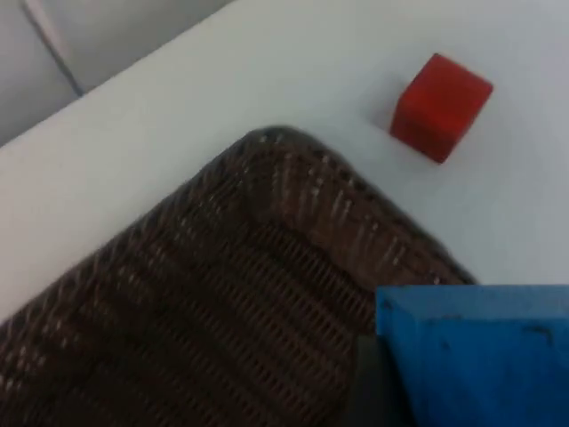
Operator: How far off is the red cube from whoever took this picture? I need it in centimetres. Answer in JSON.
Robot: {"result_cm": 37.8}
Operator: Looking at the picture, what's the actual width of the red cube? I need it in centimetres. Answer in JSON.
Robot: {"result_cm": 5.0}
